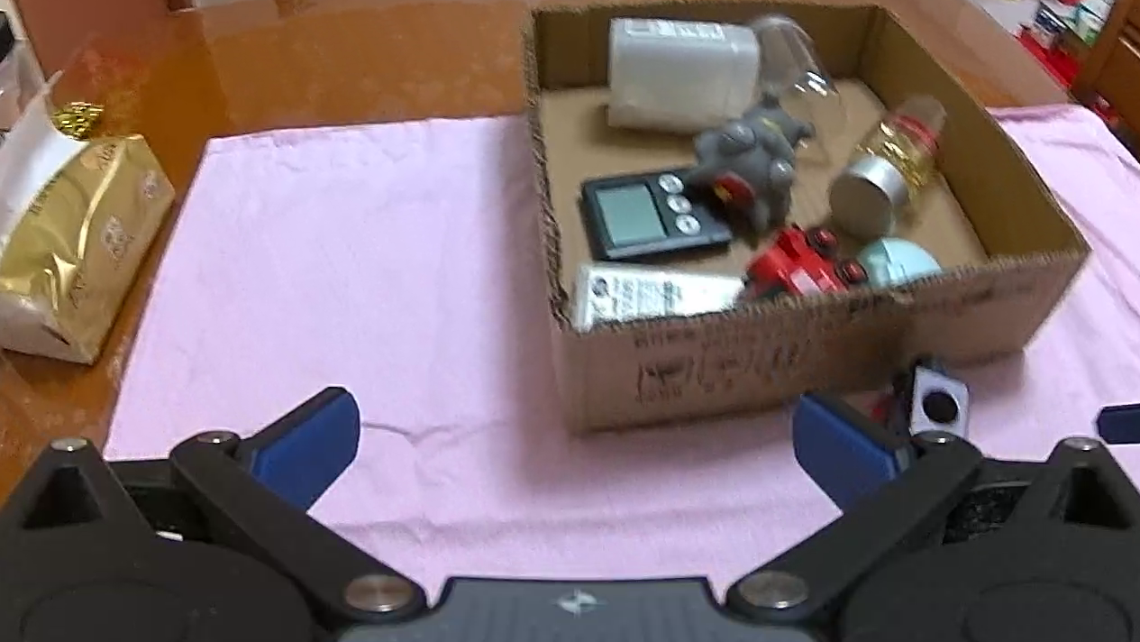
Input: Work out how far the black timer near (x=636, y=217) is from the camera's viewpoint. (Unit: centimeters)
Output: About 32.3 cm.
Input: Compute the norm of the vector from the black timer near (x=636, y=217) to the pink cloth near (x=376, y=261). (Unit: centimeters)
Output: They're about 13.5 cm apart.
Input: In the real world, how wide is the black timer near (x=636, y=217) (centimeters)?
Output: About 6.0 cm.
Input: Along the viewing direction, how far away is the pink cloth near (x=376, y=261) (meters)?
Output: It's 0.338 m away.
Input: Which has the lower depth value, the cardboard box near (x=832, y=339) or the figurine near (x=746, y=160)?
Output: Going with the cardboard box.
